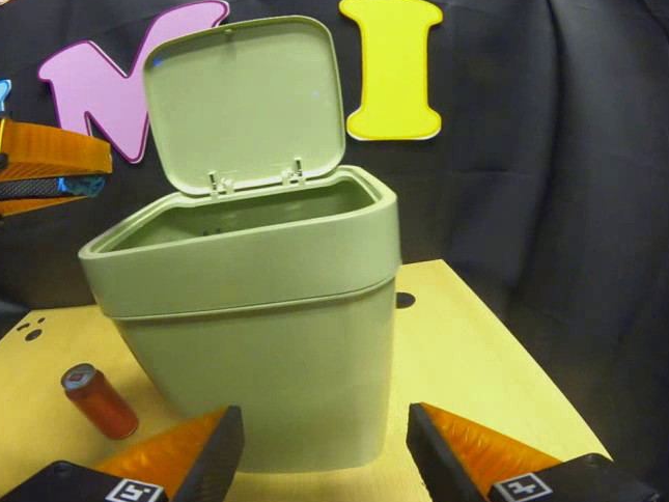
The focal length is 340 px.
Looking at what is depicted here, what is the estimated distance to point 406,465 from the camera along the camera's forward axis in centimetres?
25.7

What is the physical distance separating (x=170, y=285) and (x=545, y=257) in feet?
2.297

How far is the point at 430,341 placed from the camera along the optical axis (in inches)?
17.33

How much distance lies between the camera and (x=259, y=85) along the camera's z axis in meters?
0.280

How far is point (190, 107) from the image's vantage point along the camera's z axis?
0.917 ft

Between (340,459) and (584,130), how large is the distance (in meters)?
0.682

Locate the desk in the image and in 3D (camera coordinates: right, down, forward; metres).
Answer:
[486,373], at (0.193, 0.170, 0.361)

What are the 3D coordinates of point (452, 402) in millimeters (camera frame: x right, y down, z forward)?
(137, 192, 327)

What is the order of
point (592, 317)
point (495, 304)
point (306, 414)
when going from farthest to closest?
point (495, 304)
point (592, 317)
point (306, 414)

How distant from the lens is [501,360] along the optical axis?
0.379 m

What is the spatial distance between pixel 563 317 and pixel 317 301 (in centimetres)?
64.9

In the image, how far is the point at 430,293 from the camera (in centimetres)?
56.3

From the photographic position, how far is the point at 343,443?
0.759ft

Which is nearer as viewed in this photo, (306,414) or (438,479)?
(438,479)

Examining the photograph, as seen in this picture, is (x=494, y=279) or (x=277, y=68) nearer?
(x=277, y=68)

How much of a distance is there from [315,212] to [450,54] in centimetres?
39.2

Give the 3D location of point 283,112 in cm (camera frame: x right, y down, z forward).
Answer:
(-4.7, -15.3, 29.7)

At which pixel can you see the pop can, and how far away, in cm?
(101, 399), 27.2 cm

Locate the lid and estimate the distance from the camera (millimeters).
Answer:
(244, 103), 287 millimeters

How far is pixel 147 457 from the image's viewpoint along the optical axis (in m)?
0.080
